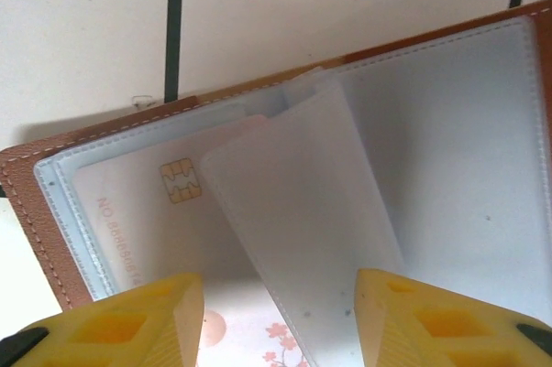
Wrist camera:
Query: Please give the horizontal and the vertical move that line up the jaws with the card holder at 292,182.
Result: Right: 0.3 cm, up: 2.6 cm
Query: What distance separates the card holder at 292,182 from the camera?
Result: 9.2 cm
